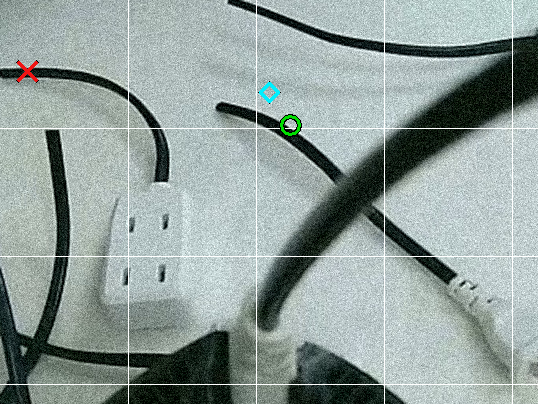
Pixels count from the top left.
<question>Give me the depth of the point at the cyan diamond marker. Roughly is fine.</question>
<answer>306 mm</answer>
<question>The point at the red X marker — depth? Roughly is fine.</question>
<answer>328 mm</answer>
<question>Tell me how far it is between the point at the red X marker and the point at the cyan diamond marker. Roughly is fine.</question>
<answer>111 mm</answer>
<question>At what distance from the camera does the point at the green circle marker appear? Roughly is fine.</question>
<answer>293 mm</answer>
